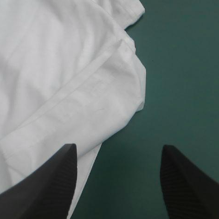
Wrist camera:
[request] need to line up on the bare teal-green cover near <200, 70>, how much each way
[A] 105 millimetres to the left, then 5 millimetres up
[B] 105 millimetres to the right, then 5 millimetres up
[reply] B
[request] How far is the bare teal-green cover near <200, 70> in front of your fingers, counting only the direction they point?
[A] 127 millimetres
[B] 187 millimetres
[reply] B
